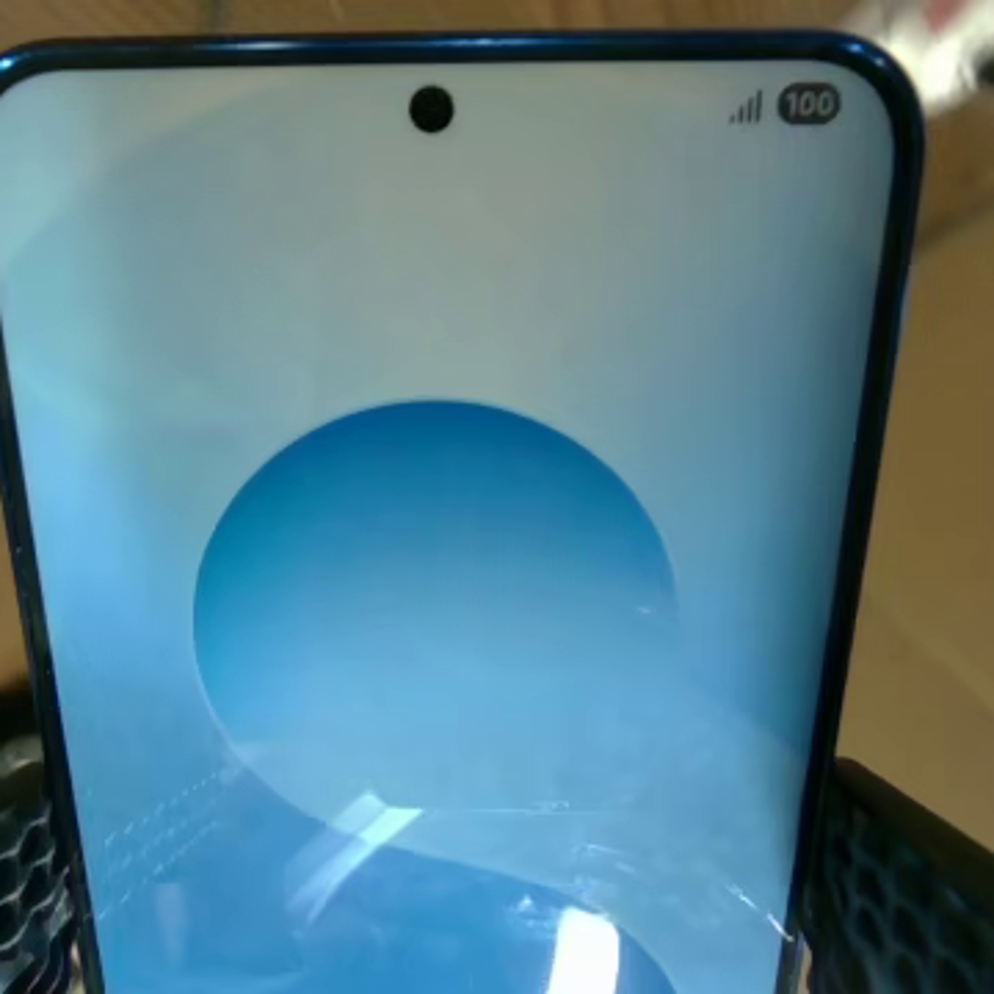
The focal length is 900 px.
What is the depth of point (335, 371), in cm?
7.7
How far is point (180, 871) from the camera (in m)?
0.091
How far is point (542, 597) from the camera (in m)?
0.083
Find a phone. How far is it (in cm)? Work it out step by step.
Location: (434, 299)
Opposite edges: (6, 513), (868, 513)
Span in the image = 868 - 6 = 862 px
True span ≈ 7.8 cm
Distance from the camera = focal length * true span / span in the image = 900 * 7.8 / 862 = 8.1 cm
